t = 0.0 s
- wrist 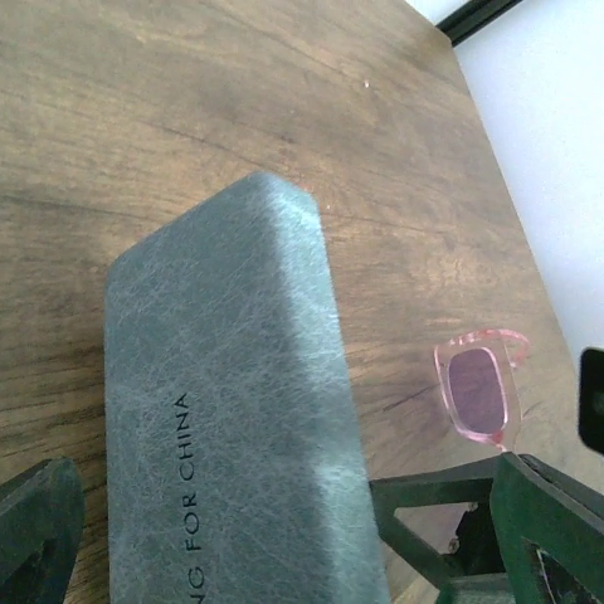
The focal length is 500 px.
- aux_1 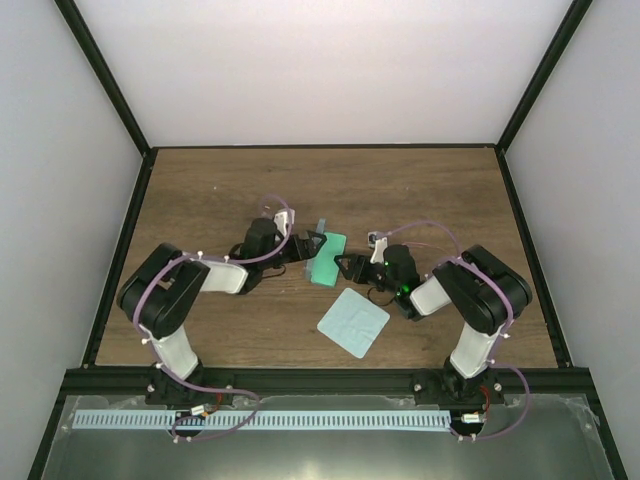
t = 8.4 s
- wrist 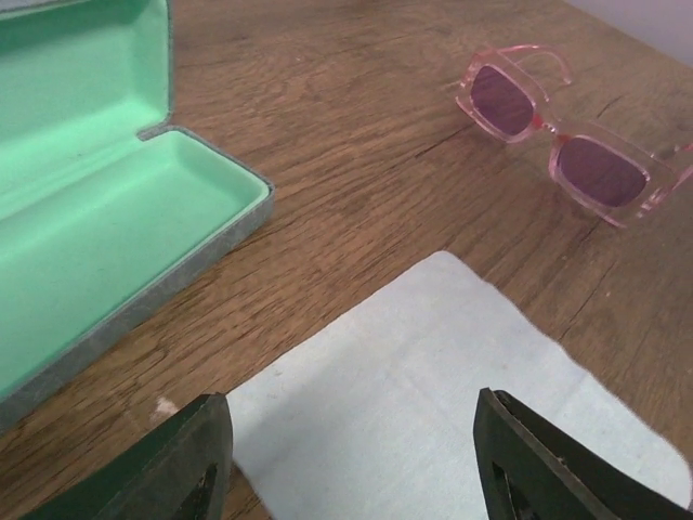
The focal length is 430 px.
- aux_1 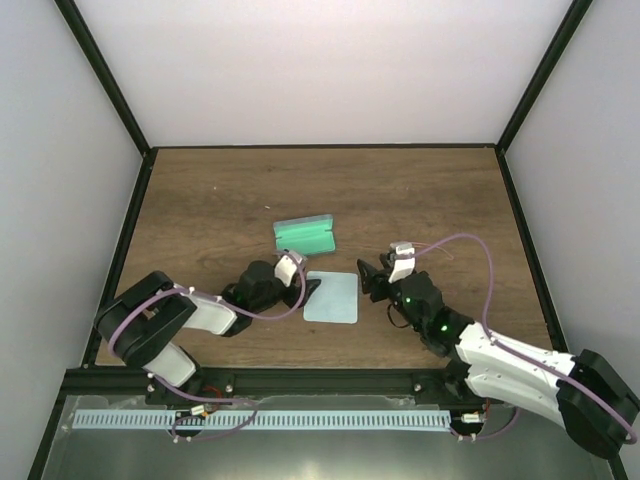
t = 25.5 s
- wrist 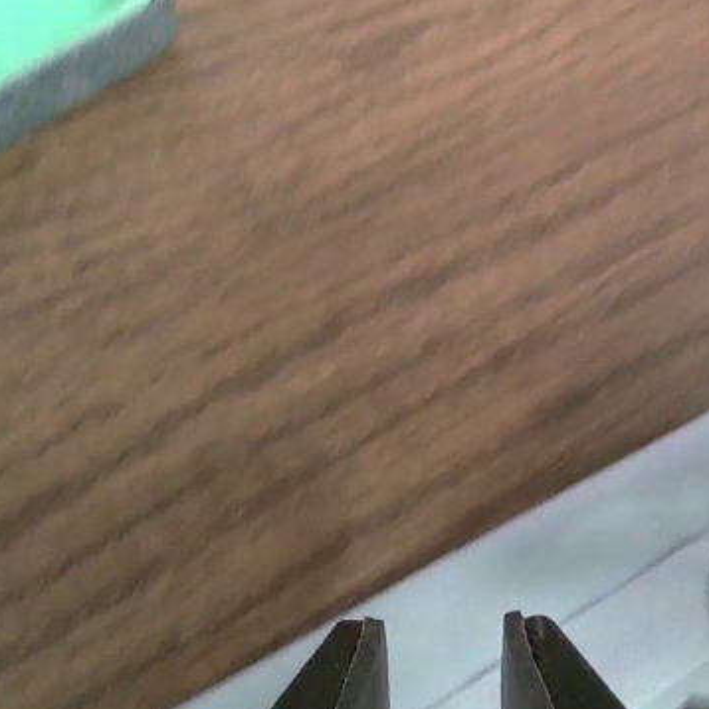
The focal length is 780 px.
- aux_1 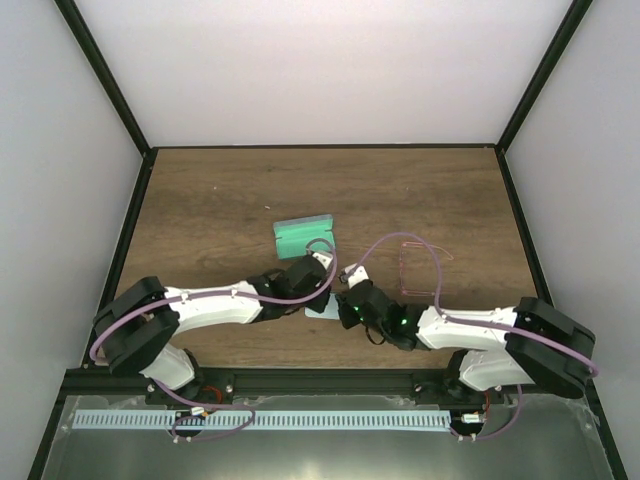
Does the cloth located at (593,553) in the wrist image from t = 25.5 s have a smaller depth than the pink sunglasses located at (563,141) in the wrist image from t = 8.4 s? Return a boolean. true
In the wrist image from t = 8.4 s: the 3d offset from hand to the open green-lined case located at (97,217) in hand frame left by 0.108 metres, up by 0.014 metres, forward by 0.099 metres
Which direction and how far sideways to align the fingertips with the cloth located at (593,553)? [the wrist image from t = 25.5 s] right by 0.030 metres
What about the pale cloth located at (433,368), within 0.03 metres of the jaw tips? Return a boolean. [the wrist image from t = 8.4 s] false
